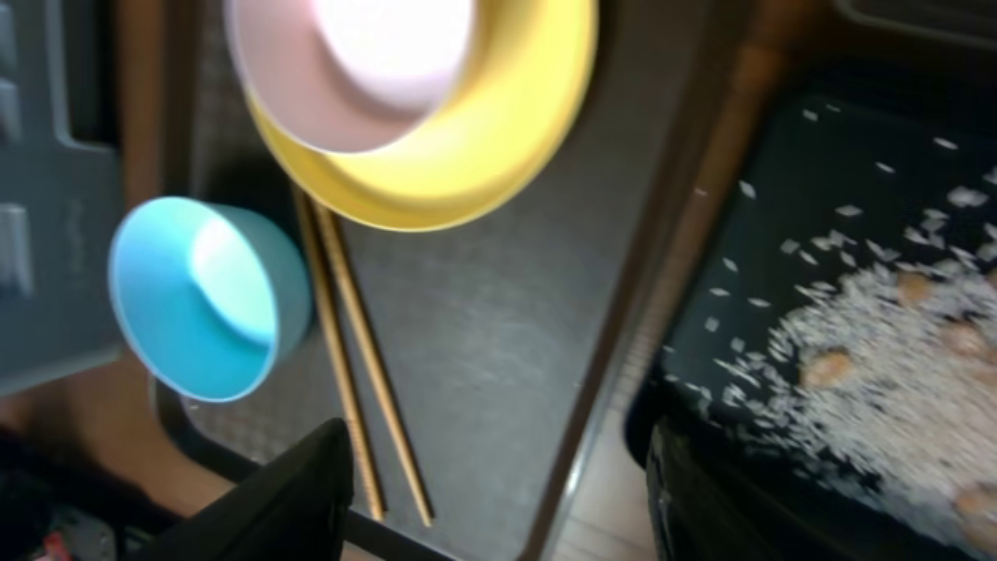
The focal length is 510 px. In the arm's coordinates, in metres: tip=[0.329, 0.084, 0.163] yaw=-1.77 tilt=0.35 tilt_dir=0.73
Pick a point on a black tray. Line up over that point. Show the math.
Black tray: pixel (503, 343)
Spot straight below the gripper: (590, 276)
Error right in the picture ≈ -0.046 m
Error up in the picture ≈ -0.042 m
Picture right, in the arm's axes = (cos(yaw), sin(yaw)) = (cos(-1.77), sin(-1.77)) = (-0.198, -0.980)
Picture up, in the arm's axes = (-sin(yaw), cos(yaw)) = (0.980, -0.198)
Move = error right * picture right + error up * picture up = -0.046 * (-0.198, -0.980) + (-0.042) * (0.980, -0.198) = (-0.032, 0.053) m
Target = tip + move = (0.329, 0.084) + (-0.032, 0.053) = (0.297, 0.137) m
Distance to move = sqrt((-0.032)^2 + 0.053^2) = 0.062 m
Lined up before moving (within 0.02 m)? 0.062 >= 0.02, so no
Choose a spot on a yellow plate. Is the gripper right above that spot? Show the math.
Yellow plate: pixel (416, 186)
Spot straight below the gripper: (590, 276)
Error right in the picture ≈ -0.093 m
Error up in the picture ≈ 0.043 m
Picture right, in the arm's axes = (cos(yaw), sin(yaw)) = (cos(-1.77), sin(-1.77)) = (-0.198, -0.980)
Picture up, in the arm's axes = (-sin(yaw), cos(yaw)) = (0.980, -0.198)
Move = error right * picture right + error up * picture up = -0.093 * (-0.198, -0.980) + 0.043 * (0.980, -0.198) = (0.061, 0.083) m
Target = tip + move = (0.329, 0.084) + (0.061, 0.083) = (0.390, 0.167) m
Distance to move = sqrt(0.061^2 + 0.083^2) = 0.103 m
Lined up (within 0.02 m)? 0.103 >= 0.02, so no
